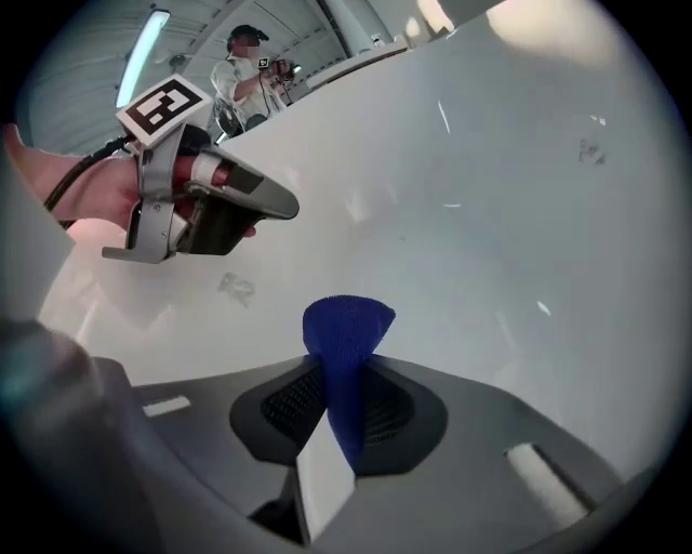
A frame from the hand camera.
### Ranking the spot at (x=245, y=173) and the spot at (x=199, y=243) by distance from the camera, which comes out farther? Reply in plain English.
The spot at (x=199, y=243) is the more distant one.

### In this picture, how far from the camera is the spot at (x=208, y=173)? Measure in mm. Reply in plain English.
Looks like 97 millimetres.

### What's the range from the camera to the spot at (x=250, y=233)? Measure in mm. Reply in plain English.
It's roughly 171 millimetres from the lens.

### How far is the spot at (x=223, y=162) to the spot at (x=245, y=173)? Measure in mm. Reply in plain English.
roughly 22 millimetres

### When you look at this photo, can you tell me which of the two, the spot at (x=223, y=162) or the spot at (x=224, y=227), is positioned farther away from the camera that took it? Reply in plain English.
The spot at (x=224, y=227), I'd say.

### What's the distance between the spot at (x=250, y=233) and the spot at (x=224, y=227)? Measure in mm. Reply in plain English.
About 30 millimetres apart.

